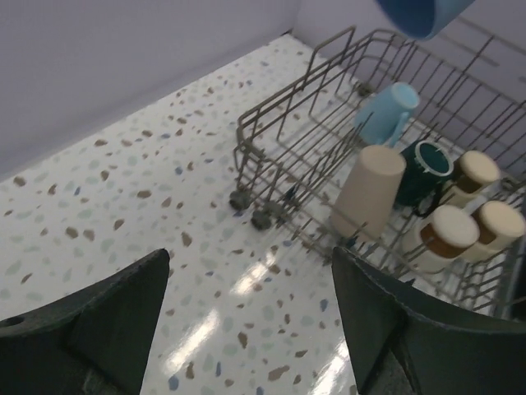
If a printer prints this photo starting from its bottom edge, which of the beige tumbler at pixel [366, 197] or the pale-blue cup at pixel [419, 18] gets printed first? the beige tumbler
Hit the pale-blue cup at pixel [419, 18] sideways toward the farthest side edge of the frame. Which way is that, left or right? left
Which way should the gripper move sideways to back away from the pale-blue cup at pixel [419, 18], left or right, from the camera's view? left
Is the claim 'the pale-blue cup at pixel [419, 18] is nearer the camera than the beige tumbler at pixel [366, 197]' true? yes
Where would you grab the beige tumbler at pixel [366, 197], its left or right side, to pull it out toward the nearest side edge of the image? right
